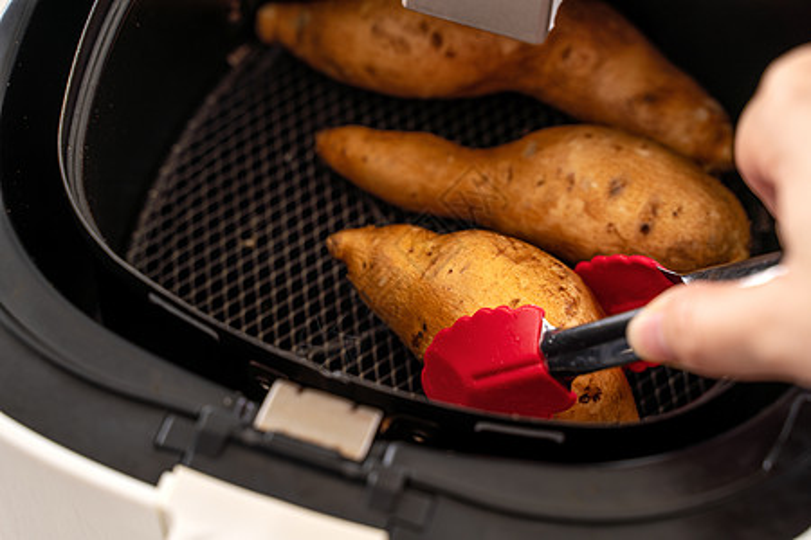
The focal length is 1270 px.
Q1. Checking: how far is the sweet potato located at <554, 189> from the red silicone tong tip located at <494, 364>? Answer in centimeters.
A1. 8.2 centimeters or so.

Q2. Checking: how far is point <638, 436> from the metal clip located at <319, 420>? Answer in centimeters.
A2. 9.1 centimeters or so.

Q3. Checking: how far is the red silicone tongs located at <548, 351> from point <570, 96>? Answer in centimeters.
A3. 13.7 centimeters or so.

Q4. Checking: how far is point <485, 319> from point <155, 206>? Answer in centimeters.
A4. 16.0 centimeters or so.

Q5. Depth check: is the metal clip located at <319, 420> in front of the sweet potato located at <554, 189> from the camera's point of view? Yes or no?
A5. Yes

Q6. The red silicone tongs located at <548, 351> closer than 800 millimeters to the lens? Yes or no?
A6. Yes

